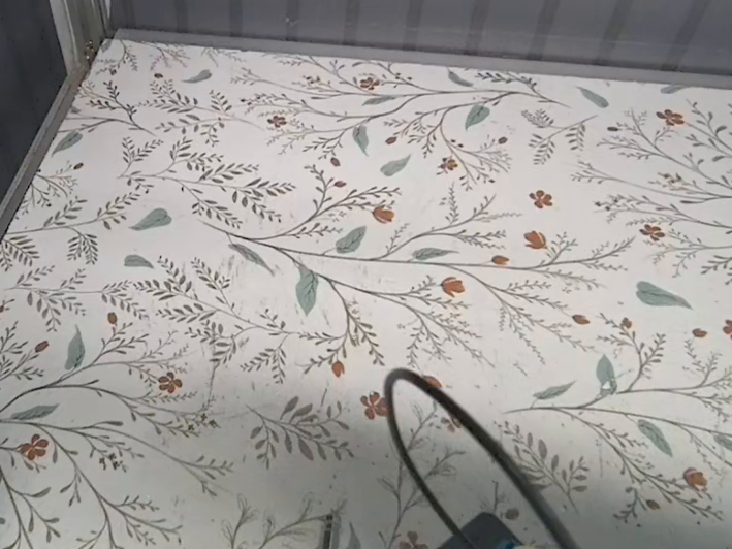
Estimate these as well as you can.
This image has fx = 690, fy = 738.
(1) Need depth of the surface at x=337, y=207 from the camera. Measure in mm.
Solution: 537 millimeters
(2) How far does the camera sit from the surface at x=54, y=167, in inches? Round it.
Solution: 21 inches
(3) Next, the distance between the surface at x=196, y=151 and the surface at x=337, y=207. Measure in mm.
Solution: 127 millimeters
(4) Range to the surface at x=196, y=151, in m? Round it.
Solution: 0.56 meters
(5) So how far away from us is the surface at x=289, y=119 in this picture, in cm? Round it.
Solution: 59 centimeters
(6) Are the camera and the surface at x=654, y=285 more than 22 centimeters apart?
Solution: yep
